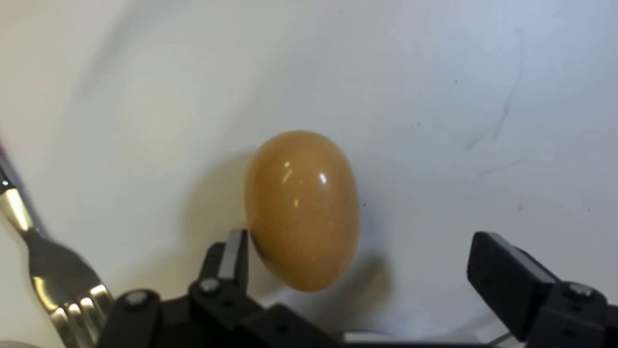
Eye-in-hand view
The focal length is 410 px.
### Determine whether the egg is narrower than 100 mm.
yep

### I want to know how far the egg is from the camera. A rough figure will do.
141 mm

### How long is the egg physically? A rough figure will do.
60 mm

